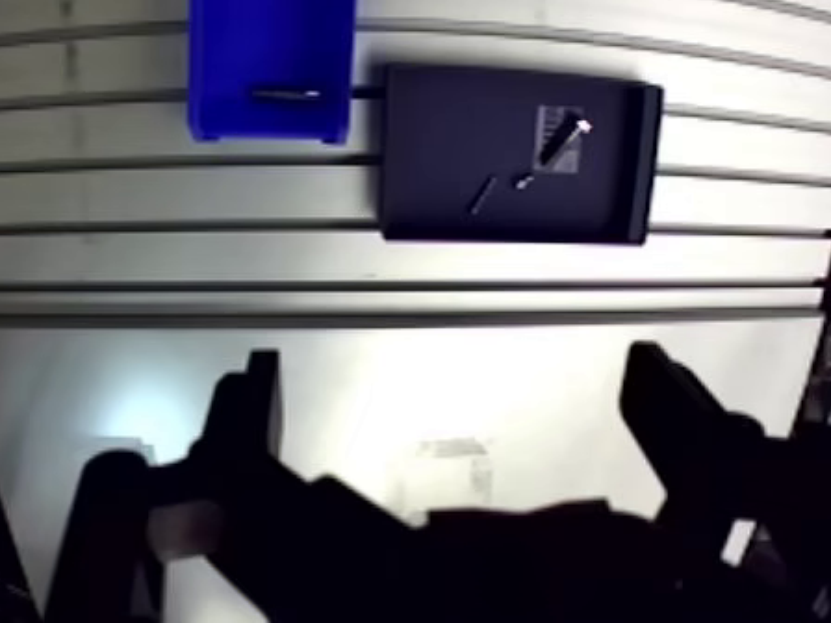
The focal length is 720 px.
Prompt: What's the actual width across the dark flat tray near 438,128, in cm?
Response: Probably around 12.9 cm.

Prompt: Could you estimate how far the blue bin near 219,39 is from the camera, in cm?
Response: The depth is 47.6 cm.

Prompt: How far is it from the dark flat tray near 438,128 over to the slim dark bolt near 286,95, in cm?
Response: Close to 11.3 cm.

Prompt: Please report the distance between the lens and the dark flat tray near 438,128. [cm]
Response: I'd say 50.7 cm.

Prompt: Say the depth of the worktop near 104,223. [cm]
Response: About 53.4 cm from the camera.

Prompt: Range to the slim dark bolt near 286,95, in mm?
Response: Roughly 490 mm.

